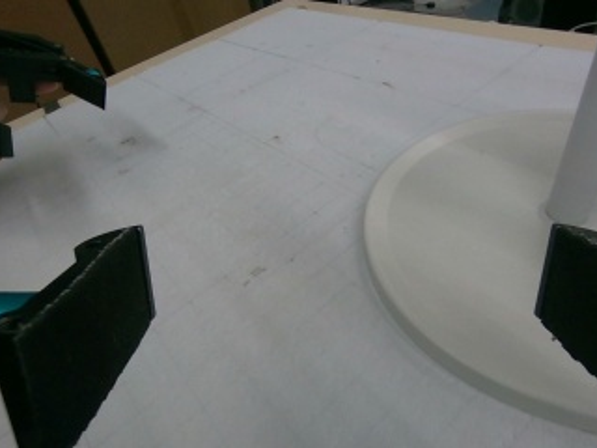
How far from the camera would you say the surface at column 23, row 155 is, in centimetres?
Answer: around 42.3 centimetres
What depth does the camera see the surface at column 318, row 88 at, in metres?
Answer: around 0.396 metres
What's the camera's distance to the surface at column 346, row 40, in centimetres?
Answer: around 47.9 centimetres
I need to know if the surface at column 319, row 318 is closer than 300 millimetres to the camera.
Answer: yep
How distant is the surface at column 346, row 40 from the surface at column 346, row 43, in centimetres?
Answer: around 1.3 centimetres
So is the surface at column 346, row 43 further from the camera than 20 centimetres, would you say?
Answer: yep
